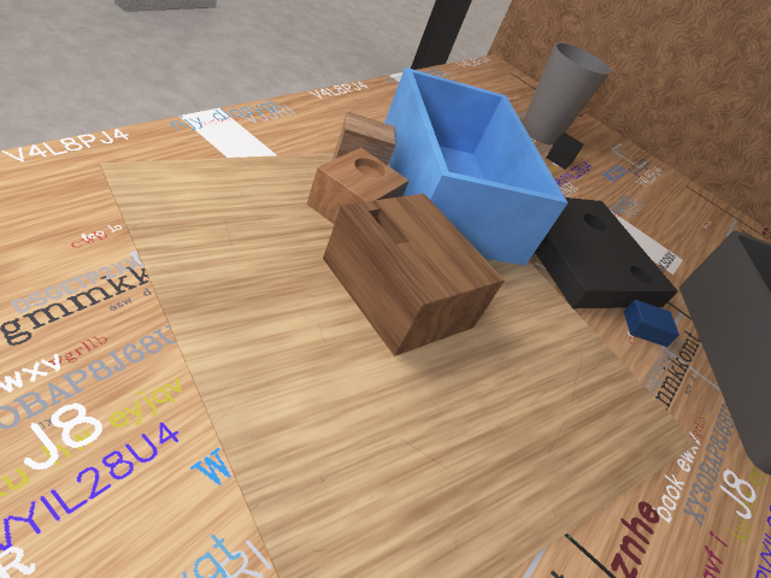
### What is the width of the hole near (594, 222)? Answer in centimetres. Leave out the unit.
2.7

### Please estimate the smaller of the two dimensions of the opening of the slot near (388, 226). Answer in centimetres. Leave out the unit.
1.3

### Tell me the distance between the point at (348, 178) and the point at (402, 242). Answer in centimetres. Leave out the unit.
9.0

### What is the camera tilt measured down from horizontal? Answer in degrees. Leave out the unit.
41

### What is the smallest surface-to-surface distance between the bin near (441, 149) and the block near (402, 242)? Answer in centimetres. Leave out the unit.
0.4

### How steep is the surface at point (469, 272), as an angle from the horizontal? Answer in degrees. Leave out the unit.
0

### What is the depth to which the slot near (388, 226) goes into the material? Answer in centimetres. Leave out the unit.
1.0

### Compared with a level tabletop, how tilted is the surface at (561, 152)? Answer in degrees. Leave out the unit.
90

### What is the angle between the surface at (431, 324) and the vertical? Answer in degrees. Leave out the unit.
0

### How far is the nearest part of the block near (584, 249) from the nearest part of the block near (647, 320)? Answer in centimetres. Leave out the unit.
0.5

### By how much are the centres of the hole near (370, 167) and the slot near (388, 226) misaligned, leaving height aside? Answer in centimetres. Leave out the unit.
9.8

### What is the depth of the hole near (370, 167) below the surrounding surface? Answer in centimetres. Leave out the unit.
0.8

